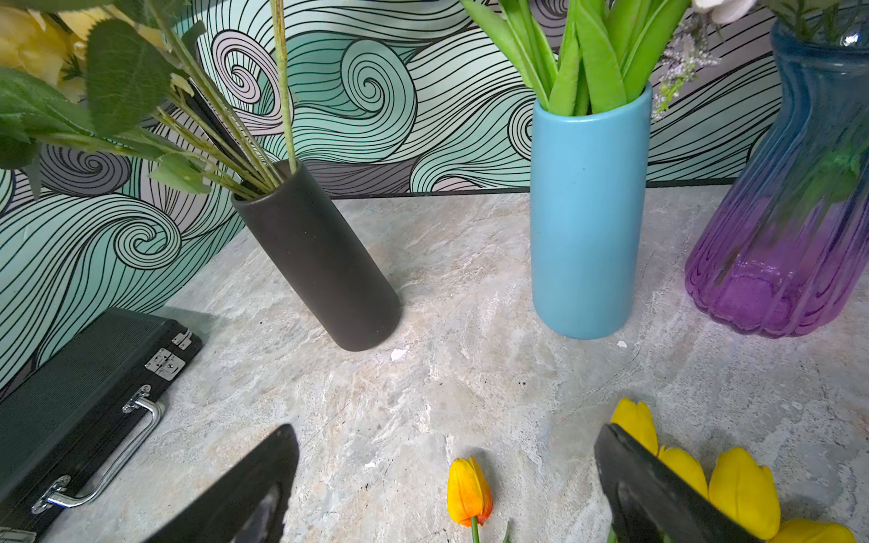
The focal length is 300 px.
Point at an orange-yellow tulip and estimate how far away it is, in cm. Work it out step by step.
Location: (467, 492)
Edges: (447, 503), (492, 497)
Apparent size = √((492 − 447)² + (503 − 497)²) = 45 px
Actual size ≈ 3.6 cm
Depth = focal length × actual size / apparent size = 300 × 3.6 / 45 = 24.0 cm
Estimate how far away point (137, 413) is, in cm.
41.2
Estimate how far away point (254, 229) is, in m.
0.283
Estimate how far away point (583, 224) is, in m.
0.236
